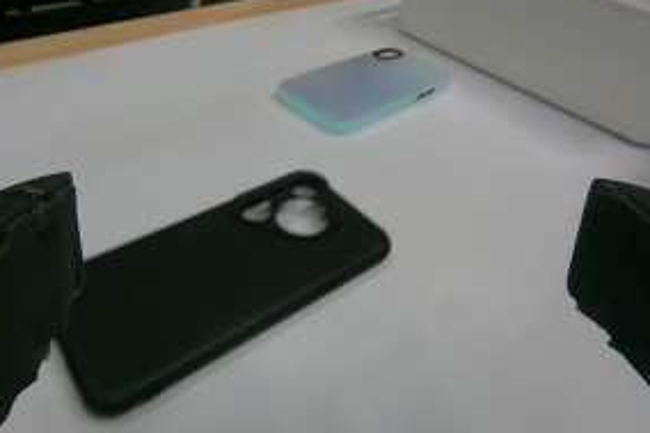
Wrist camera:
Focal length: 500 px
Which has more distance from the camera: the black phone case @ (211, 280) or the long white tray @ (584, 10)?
The long white tray
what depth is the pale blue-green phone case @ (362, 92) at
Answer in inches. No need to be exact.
Approx. 15 in
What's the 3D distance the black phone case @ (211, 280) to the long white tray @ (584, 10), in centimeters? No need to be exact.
Approx. 34 cm
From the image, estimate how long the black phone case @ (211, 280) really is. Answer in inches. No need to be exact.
Approx. 6 in
